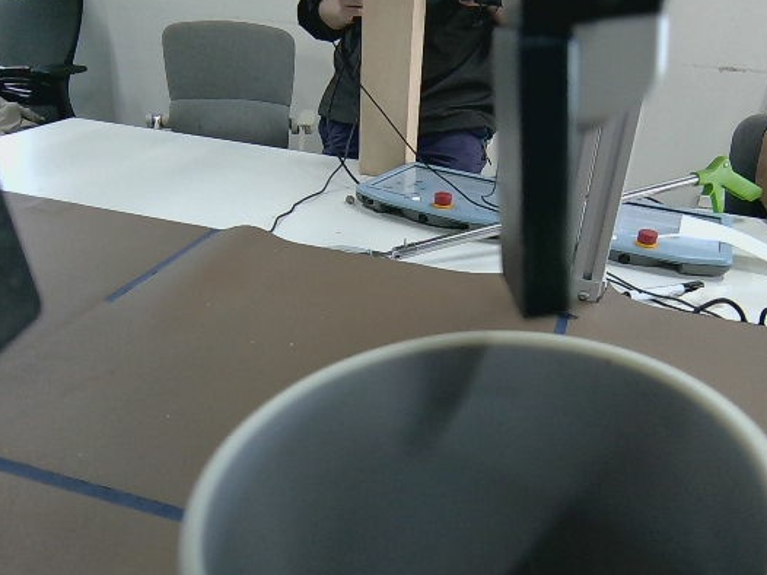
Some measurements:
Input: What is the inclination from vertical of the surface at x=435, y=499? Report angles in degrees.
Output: 10°.
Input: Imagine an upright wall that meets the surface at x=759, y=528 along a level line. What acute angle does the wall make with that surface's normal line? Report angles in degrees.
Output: 90°.
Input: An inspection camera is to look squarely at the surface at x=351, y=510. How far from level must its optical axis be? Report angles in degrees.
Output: 13°.
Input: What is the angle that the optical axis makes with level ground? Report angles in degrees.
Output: 26°.
